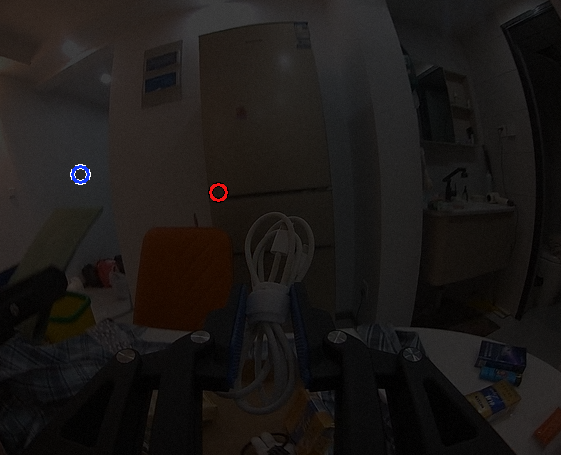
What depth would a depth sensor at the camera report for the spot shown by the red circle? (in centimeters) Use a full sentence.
In this image, the depth of the spot shown by the red circle is roughly 101.3 centimetres.
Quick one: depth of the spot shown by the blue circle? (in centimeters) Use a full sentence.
Measured from the camera, the spot shown by the blue circle is 231.9 centimetres away.
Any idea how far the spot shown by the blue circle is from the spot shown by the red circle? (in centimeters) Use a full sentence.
The segment joining the spot shown by the blue circle and the spot shown by the red circle has a length of 262.3 centimetres.
